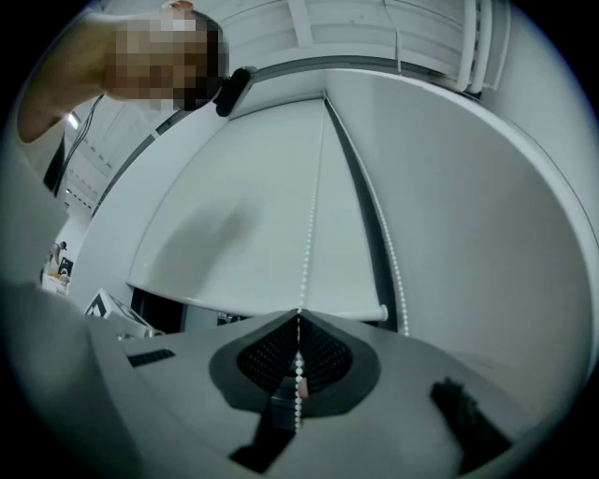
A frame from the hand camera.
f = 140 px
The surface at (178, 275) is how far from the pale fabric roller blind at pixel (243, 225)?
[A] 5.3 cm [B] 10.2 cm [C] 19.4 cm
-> C
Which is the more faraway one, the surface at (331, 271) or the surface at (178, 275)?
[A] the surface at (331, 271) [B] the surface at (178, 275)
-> B
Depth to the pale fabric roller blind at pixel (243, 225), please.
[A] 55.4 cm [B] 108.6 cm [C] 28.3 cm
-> C
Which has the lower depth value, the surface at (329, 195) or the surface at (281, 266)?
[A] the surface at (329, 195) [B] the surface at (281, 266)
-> B
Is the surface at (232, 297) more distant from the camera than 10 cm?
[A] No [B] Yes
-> B
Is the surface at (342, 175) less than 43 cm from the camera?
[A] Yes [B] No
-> A
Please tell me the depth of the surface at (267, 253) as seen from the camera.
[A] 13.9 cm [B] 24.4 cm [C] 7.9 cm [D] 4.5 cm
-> B
